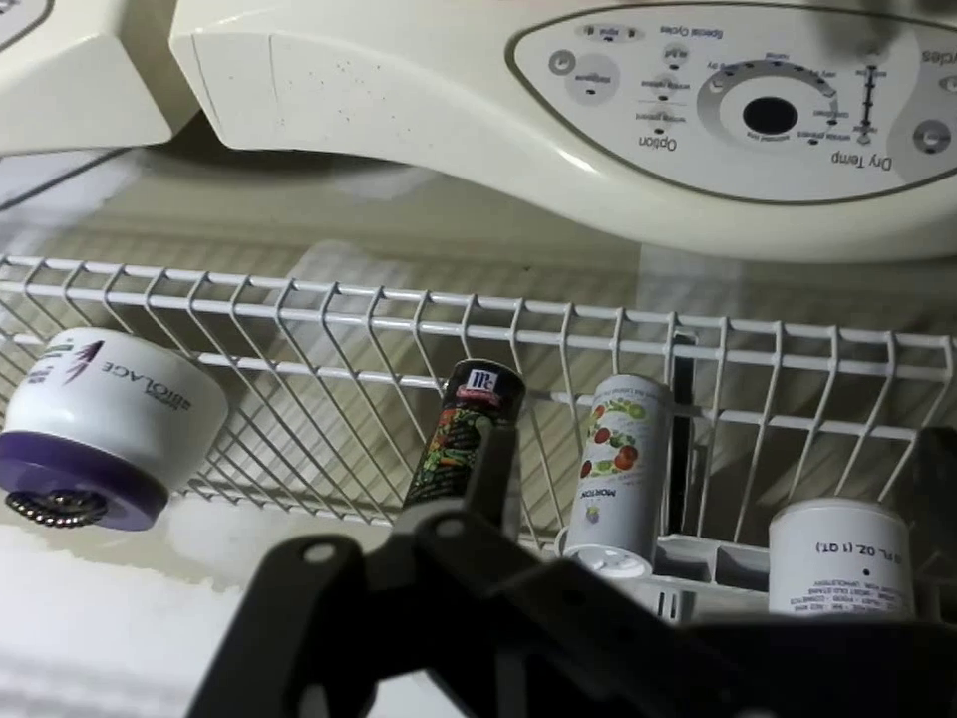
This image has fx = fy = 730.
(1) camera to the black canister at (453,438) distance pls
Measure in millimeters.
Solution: The camera is 344 mm from the black canister at (453,438).
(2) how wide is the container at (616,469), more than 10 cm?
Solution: No
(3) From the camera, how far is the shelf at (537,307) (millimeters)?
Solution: Depth: 365 mm.
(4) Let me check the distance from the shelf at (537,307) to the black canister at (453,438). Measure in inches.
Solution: Best guess: 3.0 in.
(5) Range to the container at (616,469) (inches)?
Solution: 12.9 in, roughly.
